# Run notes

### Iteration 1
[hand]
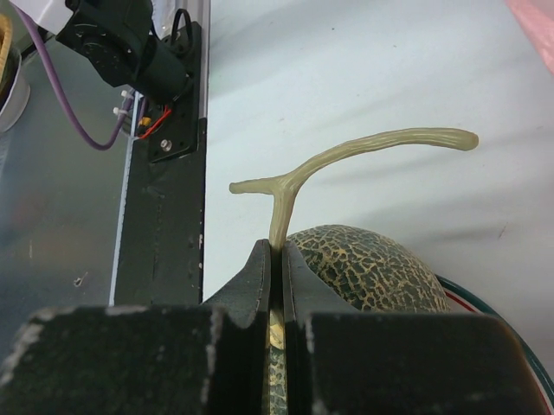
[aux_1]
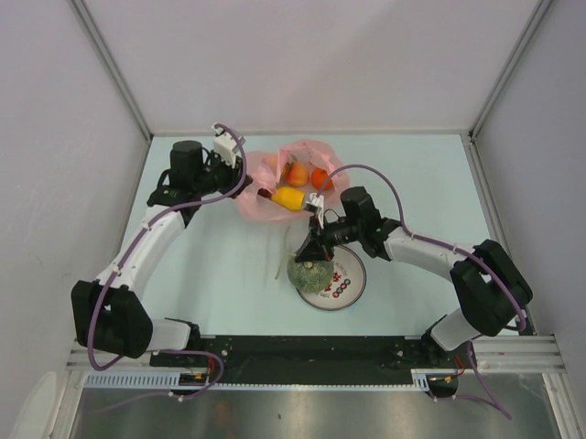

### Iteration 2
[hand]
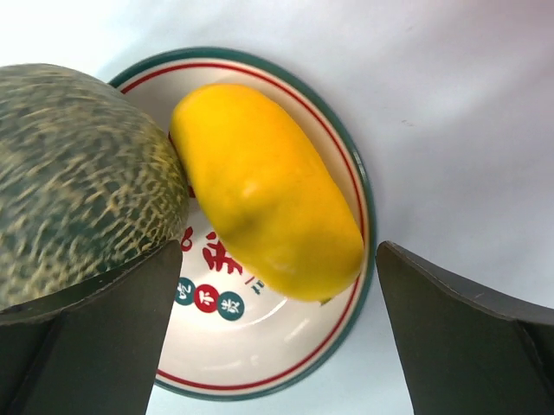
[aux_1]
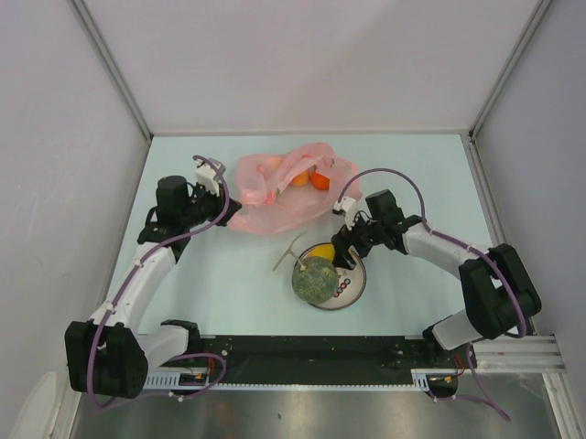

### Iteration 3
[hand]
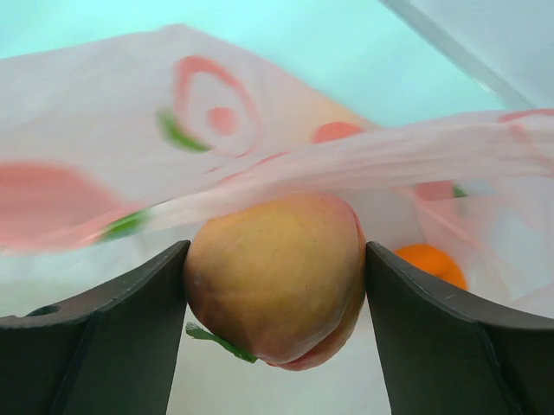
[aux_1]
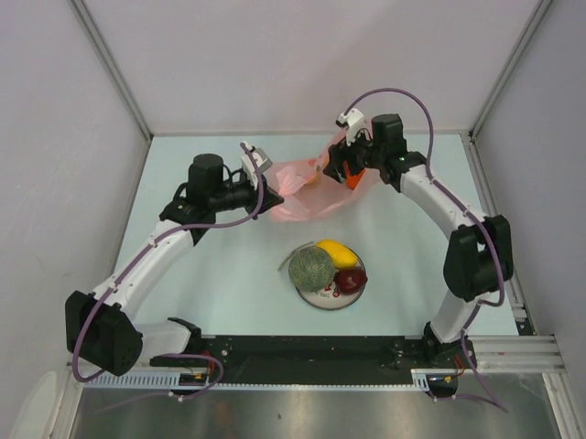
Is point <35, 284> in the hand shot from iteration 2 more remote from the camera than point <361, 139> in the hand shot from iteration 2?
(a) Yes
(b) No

b

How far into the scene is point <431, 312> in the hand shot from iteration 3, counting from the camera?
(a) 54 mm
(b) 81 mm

b

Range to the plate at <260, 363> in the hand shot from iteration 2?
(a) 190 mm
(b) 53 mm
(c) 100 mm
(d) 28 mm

a

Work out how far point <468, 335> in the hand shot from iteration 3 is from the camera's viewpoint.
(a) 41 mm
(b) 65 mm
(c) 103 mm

b

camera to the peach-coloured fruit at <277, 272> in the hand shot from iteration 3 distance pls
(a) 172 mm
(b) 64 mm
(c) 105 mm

c

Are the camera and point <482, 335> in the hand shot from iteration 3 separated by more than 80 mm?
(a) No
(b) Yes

a

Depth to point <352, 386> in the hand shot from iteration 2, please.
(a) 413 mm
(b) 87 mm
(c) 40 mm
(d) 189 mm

d

